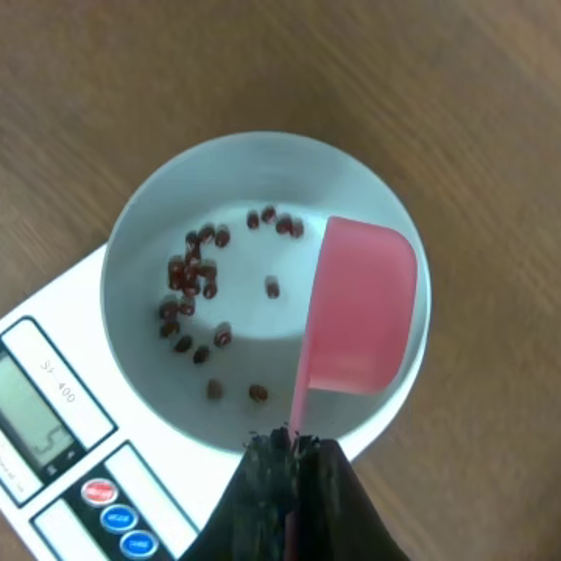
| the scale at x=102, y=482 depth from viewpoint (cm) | 22 |
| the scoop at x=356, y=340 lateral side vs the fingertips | right |
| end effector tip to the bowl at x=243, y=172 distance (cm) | 14 |
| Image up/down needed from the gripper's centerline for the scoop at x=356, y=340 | up |
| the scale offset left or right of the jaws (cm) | left 9 |
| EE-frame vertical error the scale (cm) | down 10 |
